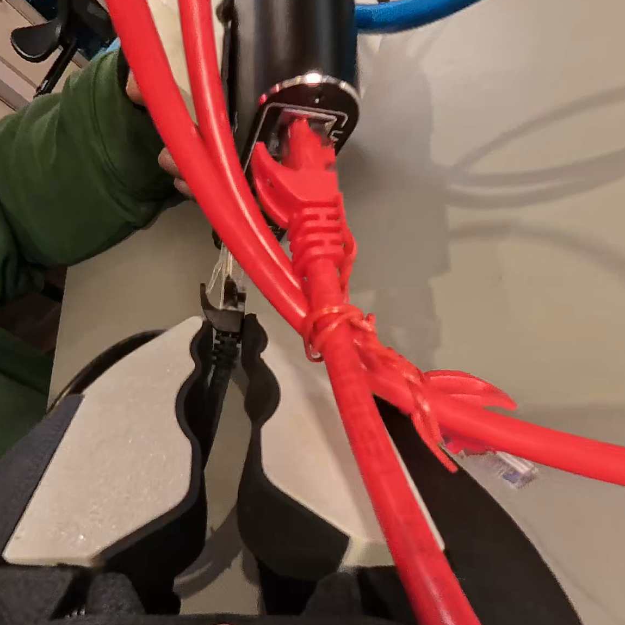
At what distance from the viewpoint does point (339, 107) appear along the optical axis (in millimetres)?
96

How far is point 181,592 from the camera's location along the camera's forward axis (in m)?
0.172

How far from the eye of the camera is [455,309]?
17.0 centimetres

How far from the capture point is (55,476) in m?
0.066

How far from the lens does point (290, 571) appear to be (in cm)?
6.9

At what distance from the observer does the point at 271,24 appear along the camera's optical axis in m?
0.091

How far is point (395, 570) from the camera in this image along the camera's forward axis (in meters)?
0.062

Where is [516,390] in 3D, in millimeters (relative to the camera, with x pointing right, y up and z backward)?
(60, -26, -147)

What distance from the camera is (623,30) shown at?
18.7 centimetres

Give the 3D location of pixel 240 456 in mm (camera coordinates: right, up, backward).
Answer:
(-34, -65, -188)

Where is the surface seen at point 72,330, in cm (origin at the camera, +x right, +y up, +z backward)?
(-19.8, -1.6, -32.8)

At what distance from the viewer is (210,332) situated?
12.2 cm
